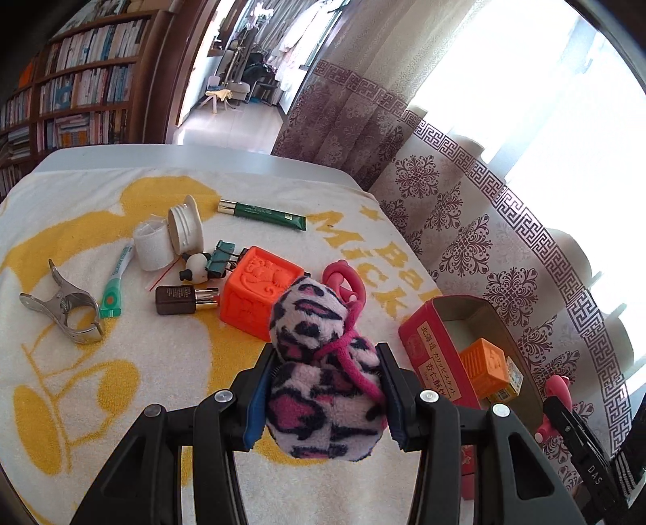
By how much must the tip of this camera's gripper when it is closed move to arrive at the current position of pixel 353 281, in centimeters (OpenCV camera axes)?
(3.1, -3.8, 15.1)

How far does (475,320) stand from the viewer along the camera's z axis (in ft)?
1.175

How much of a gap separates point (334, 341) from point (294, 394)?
27 millimetres

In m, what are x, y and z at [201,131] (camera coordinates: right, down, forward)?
(-1.312, -1.609, 1.998)

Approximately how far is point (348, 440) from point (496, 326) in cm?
35.9

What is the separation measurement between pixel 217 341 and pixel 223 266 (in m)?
0.067

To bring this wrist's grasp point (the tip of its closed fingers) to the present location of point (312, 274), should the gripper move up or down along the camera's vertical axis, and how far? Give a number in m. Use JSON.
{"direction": "up", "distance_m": 0.047}

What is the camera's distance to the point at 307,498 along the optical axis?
0.132m

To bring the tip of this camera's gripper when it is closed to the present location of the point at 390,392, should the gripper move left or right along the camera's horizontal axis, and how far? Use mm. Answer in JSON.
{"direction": "right", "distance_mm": 23}

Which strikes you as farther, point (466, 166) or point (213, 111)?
point (213, 111)

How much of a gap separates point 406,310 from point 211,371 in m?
0.253

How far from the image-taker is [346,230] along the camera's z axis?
39.7 cm

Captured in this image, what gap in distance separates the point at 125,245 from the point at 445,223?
584 mm

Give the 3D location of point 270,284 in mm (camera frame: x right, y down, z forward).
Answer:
(-45, 0, 196)

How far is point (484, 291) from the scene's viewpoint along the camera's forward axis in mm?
423

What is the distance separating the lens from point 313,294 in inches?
4.36

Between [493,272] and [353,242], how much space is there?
0.273 meters

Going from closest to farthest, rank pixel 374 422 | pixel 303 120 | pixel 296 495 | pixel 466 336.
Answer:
pixel 374 422
pixel 296 495
pixel 466 336
pixel 303 120

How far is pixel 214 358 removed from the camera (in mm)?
182

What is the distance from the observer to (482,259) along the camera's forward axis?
0.392 meters

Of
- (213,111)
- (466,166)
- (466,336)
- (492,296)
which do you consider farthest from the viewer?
(213,111)

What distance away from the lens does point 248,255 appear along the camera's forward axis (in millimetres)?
202

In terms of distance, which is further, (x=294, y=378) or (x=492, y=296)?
(x=492, y=296)

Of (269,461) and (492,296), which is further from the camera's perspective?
(492,296)

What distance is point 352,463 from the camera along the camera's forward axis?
16.4cm

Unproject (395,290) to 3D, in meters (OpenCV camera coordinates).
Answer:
(0.098, 0.008, 0.345)

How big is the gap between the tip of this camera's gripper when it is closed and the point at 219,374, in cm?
10.2
